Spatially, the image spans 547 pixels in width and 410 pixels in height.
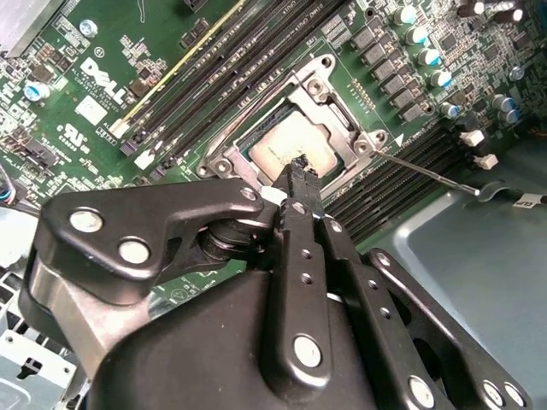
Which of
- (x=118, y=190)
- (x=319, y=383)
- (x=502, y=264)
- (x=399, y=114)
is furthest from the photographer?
(x=399, y=114)

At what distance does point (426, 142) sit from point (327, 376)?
17.9 centimetres

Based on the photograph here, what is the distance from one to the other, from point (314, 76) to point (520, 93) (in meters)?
0.13

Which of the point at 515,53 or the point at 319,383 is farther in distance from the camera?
the point at 515,53

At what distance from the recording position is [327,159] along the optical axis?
0.661ft

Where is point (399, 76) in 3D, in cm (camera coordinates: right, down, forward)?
(7.0, -7.0, 18.4)

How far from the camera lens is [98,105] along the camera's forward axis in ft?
0.61

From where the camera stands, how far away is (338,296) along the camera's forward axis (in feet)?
0.32

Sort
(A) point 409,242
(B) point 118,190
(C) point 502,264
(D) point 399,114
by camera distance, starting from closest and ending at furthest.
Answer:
(B) point 118,190, (C) point 502,264, (D) point 399,114, (A) point 409,242

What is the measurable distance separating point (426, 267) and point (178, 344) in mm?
178

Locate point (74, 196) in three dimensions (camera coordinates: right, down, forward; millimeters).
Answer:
(-44, -2, 75)

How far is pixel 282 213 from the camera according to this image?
0.390 ft

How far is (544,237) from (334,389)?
162mm

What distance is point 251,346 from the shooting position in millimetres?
69

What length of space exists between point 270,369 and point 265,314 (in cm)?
1.5

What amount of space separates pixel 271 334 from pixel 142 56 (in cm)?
16.4

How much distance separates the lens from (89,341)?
0.208ft

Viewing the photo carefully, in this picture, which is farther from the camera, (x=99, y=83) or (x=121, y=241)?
(x=99, y=83)

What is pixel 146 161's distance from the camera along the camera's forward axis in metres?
0.18

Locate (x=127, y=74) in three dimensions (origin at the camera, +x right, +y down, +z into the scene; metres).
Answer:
(-0.078, -0.069, 0.180)

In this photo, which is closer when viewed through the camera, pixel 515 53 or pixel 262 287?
pixel 262 287

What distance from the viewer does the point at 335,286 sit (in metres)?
0.10

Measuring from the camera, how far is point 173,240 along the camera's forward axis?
0.09 m
